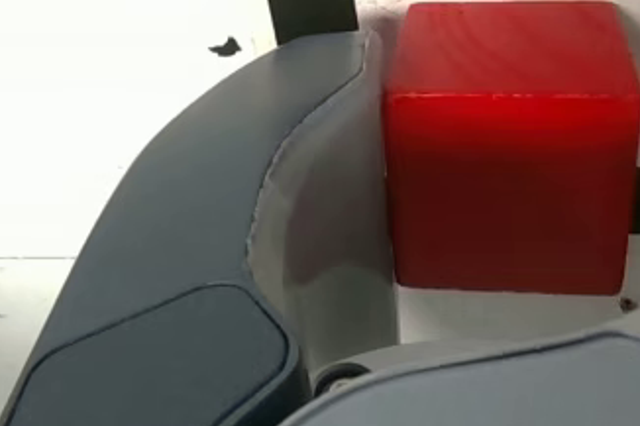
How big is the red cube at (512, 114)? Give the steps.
Physical size ≈ 5.3 cm
Opposite edges: (512, 2), (512, 289)
Size in pixels = 289 − 2 = 287 px
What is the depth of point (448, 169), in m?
0.123
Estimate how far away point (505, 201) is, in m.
0.123
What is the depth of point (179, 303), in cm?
7.5
